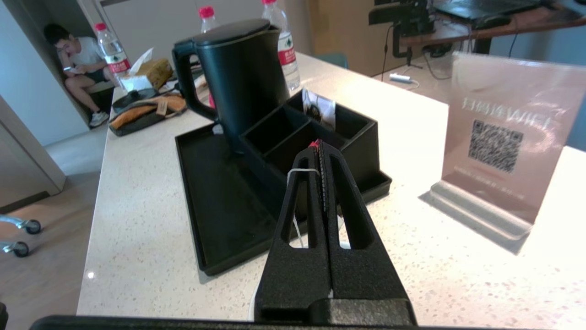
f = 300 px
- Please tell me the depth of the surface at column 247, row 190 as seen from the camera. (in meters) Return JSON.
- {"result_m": 0.430}
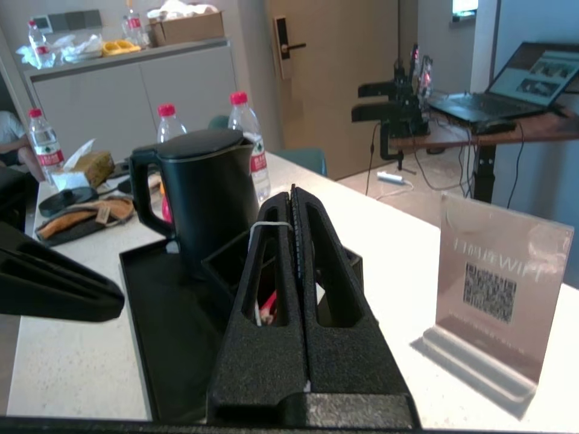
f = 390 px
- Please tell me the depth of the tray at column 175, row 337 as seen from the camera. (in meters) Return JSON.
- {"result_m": 0.458}
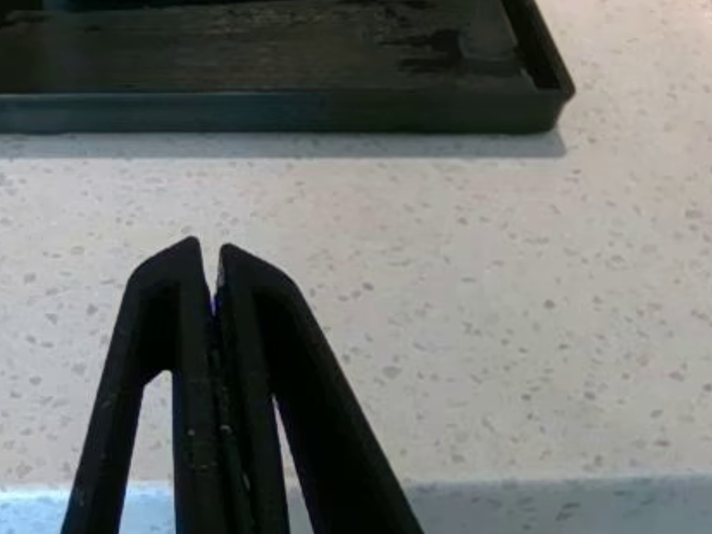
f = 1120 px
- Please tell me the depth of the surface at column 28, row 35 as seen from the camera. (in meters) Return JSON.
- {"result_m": 0.418}
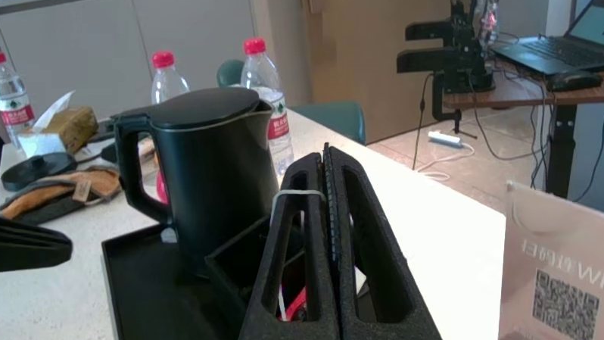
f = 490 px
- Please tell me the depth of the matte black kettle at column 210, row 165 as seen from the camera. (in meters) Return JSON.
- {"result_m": 0.506}
